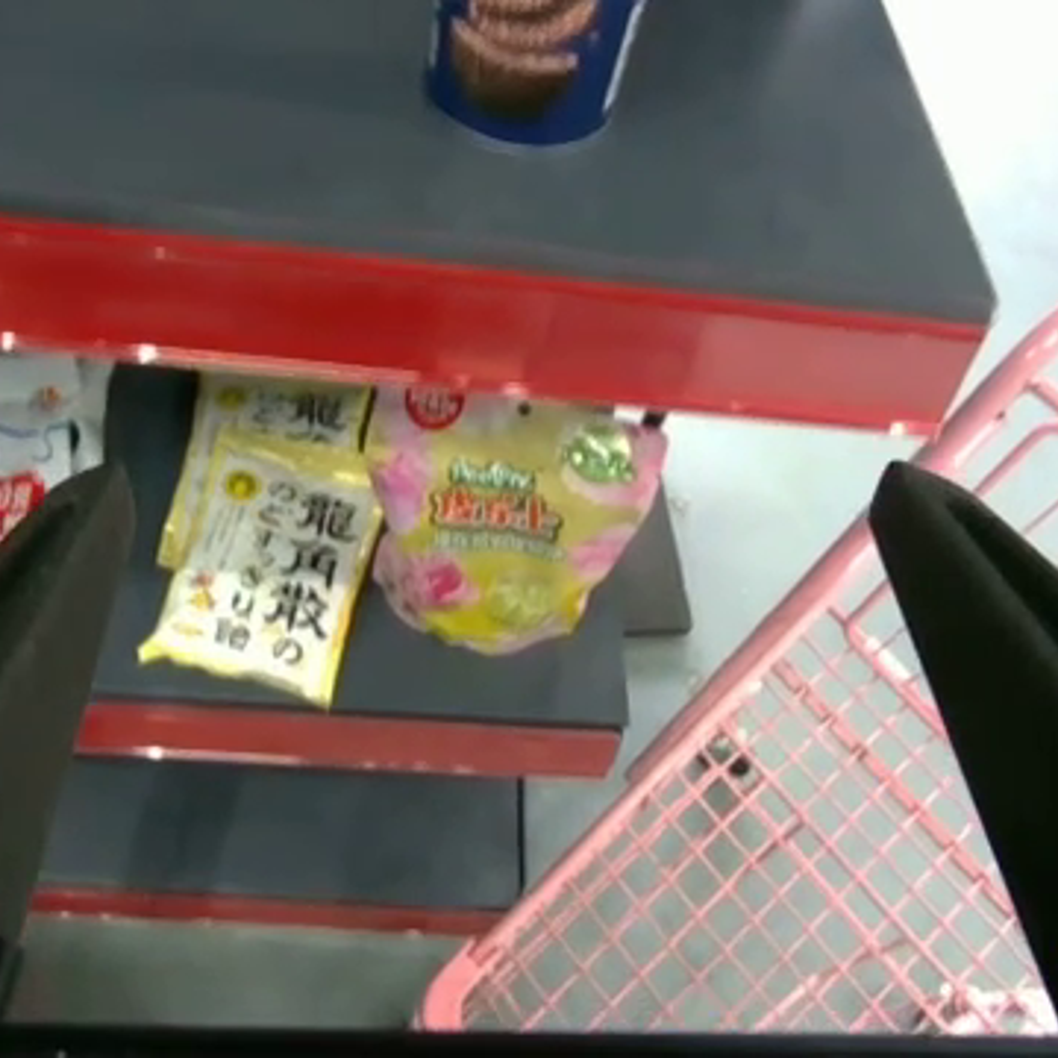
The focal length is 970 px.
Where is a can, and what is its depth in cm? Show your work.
Position in the image: (527, 60)
Opposite edges: (427, 73), (621, 73)
Apparent size = 621 − 427 = 194 px
Real size ≈ 6.0 cm
Depth = focal length × real size / apparent size = 970 × 6.0 / 194 = 30.0 cm
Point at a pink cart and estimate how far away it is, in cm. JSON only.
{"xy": [774, 900], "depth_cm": 107.9}
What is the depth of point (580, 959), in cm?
101.7
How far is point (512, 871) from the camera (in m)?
0.973
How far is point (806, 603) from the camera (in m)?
0.598
